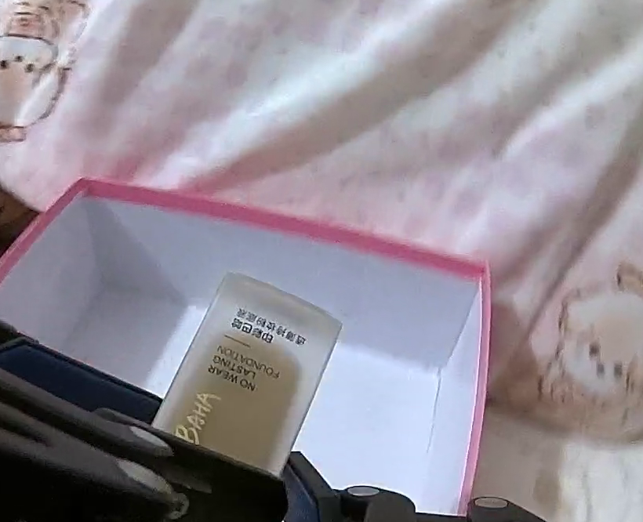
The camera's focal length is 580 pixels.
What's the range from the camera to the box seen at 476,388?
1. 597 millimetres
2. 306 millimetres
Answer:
2. 306 millimetres
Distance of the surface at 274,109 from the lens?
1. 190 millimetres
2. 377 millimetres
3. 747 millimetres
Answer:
2. 377 millimetres
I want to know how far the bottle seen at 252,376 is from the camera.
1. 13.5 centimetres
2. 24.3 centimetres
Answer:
1. 13.5 centimetres
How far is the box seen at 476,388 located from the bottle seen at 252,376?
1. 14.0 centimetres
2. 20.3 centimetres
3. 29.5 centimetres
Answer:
2. 20.3 centimetres
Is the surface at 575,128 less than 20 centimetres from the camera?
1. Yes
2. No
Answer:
2. No
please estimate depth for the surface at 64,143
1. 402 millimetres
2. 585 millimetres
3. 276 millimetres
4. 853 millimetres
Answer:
1. 402 millimetres
